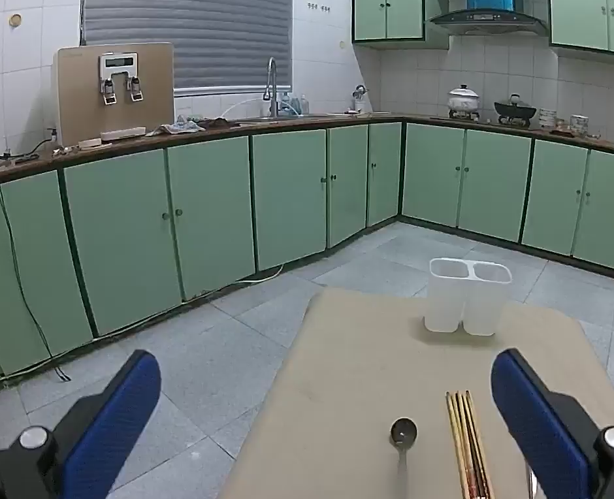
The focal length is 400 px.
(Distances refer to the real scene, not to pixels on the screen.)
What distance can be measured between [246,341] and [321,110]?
1906mm

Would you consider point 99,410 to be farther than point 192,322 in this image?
No

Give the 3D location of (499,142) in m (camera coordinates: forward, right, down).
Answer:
(2.269, 1.210, -0.676)

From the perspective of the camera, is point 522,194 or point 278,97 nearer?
point 522,194

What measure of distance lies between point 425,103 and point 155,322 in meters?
2.63

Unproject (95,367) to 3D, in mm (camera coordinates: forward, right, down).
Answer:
(1357, -826, 456)

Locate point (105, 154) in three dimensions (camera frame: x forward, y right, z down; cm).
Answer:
(131.1, -74.1, -34.3)

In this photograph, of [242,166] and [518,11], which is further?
[518,11]

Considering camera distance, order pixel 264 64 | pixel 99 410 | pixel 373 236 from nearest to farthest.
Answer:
pixel 99 410
pixel 264 64
pixel 373 236

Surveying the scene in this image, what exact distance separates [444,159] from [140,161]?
1.98m

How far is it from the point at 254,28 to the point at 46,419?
2334 mm

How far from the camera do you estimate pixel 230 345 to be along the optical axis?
1541 millimetres

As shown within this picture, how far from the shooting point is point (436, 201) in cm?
271.4

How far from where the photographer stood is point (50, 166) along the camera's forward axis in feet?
3.80

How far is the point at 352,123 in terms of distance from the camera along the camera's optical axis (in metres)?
2.27

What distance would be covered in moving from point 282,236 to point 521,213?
151.9cm

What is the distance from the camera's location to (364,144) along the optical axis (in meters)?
2.41

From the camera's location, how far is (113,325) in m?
1.50

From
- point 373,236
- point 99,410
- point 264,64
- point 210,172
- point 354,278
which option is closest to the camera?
point 99,410

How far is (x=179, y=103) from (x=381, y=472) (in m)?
2.08

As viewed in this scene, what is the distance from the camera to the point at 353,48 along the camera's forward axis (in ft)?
9.56

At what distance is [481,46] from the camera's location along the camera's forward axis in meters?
2.58

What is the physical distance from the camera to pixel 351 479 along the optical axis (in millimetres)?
423
